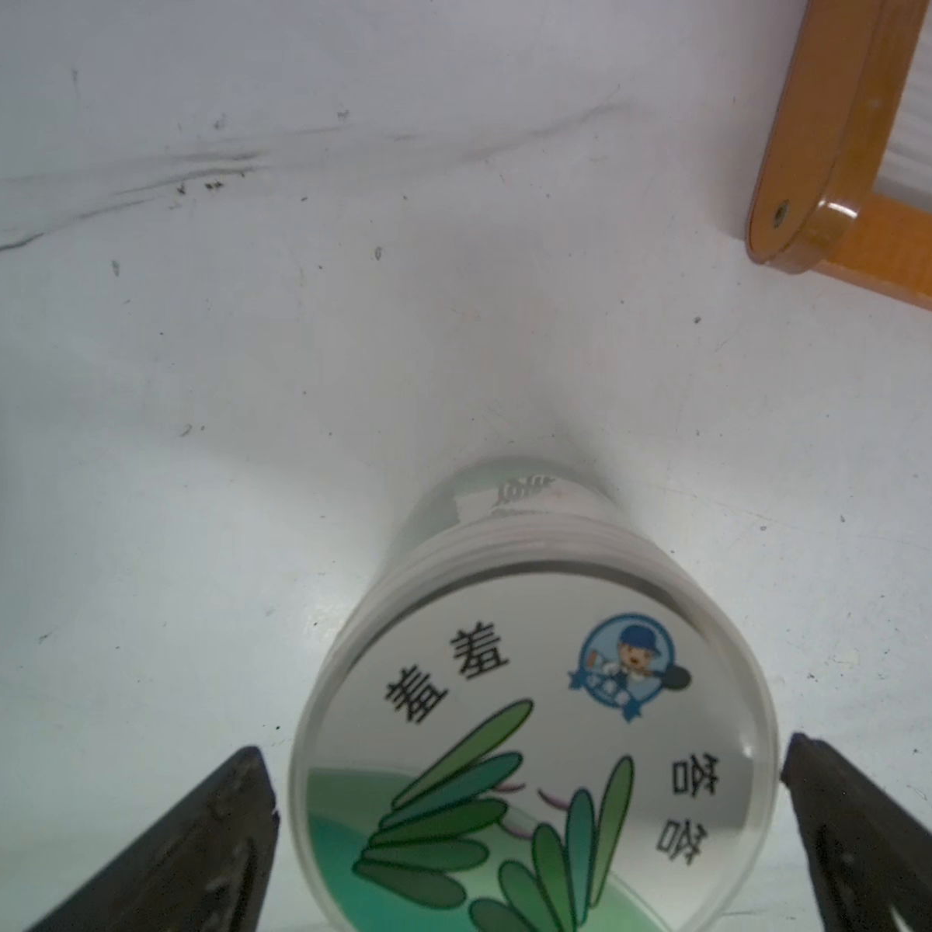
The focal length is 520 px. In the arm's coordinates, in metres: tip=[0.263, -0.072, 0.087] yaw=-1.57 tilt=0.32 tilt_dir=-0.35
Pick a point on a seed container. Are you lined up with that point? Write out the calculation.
Seed container: pixel (535, 718)
Going straight down, the gripper lands at: (520, 764)
Gap right in the picture: about 0.001 m
Gap up in the picture: about 0.015 m
Picture right, in the arm's axes = (cos(yaw), sin(yaw)) = (cos(-1.57), sin(-1.57)) = (0.001, -1.000)
Picture up, in the arm's axes = (-sin(yaw), cos(yaw)) = (1.000, 0.001)
Move = gap right * picture right + gap up * picture up = 0.001 * (0.001, -1.000) + 0.015 * (1.000, 0.001) = (0.015, -0.001) m
New position = tip + move = (0.263, -0.072) + (0.015, -0.001) = (0.278, -0.073) m
Length of the move = sqrt(0.015^2 + (-0.001)^2) = 0.015 m
Lined up (within 0.02 m)? 0.015 < 0.02, so yes
